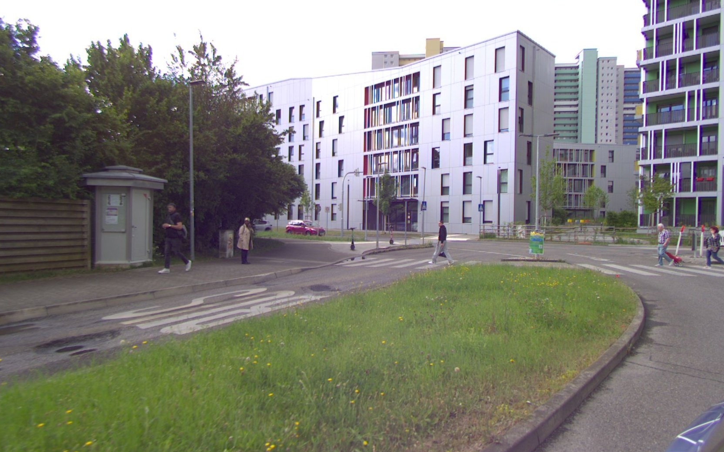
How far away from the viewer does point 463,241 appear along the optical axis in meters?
32.6

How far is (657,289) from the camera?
10329 millimetres

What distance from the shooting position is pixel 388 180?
146 feet

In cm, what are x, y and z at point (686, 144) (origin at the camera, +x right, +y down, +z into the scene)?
(2664, -650, 3683)

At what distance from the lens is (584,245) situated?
27.9 metres

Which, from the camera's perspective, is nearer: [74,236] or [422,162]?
[74,236]

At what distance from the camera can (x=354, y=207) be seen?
55.2 meters

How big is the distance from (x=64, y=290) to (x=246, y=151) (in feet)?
36.5

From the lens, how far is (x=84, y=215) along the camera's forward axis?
11058mm

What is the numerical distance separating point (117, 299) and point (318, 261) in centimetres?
999

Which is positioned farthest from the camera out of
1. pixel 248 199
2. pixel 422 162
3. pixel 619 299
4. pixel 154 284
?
pixel 422 162

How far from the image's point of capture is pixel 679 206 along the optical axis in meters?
37.0

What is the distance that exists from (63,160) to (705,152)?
43462 mm

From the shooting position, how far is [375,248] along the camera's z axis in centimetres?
2522

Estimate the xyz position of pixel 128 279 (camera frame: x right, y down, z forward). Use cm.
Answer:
(-534, 118, 967)

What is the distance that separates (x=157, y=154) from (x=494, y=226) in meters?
27.4

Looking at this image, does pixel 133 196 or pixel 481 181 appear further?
pixel 481 181

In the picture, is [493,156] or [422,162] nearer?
[493,156]

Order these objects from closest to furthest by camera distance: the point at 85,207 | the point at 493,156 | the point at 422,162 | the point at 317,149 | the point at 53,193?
the point at 53,193
the point at 85,207
the point at 493,156
the point at 422,162
the point at 317,149

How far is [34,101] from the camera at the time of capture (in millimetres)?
10875

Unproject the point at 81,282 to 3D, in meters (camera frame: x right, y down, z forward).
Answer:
(-6.02, 1.16, 9.04)

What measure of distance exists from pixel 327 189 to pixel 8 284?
50714 mm

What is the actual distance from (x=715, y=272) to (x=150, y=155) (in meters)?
18.8
